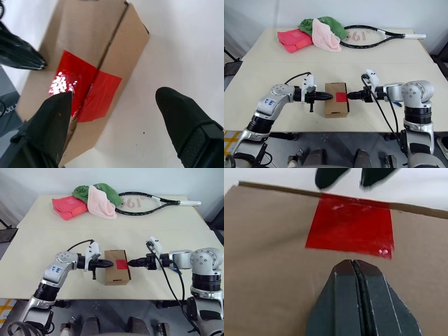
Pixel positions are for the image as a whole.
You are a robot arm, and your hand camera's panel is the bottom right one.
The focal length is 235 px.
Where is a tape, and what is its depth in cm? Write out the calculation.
Pixel: (350, 225)
Edge pixels: (312, 220), (391, 231)
Apparent size = √((391 − 312)² + (231 − 220)²) = 80 px
Physical size ≈ 4.4 cm
Depth = focal length × physical size / apparent size = 235 × 4.4 / 80 = 12.9 cm
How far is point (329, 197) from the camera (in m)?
0.15
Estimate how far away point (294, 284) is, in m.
0.10
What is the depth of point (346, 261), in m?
0.10
